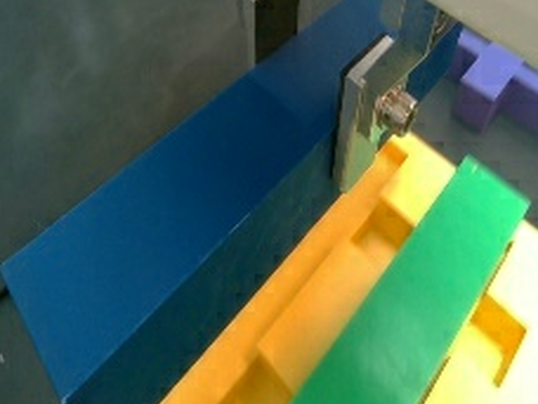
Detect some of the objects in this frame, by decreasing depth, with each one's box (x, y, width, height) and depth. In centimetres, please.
- purple plastic block: [446, 28, 42, 55], 33.5 cm
- purple plastic block: [453, 43, 68, 87], 30.9 cm

